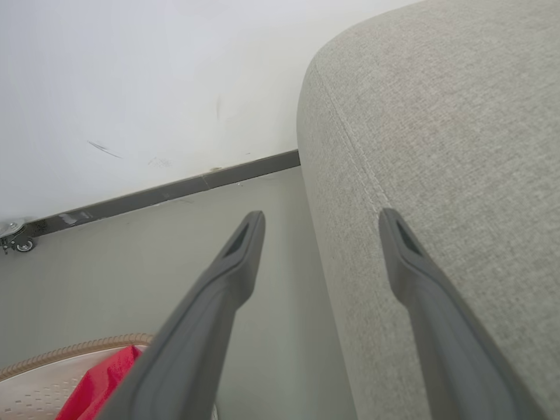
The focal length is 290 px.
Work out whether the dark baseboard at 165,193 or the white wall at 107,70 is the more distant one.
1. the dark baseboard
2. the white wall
1. the dark baseboard
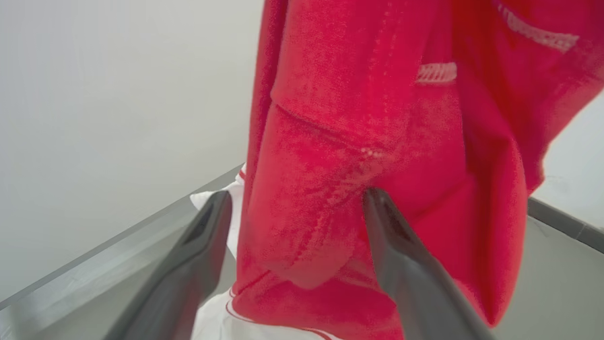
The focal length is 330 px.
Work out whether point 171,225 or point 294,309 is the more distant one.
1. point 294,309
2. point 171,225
2. point 171,225
